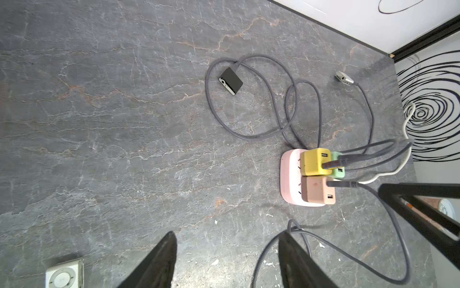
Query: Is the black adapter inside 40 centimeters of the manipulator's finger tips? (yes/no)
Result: Yes
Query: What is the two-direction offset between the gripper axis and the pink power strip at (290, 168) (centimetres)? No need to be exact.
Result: 11 right, 8 down
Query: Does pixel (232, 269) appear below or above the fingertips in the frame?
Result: Below
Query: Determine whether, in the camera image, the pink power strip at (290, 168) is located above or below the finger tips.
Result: Above
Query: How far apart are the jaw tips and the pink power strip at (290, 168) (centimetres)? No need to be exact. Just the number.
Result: 23
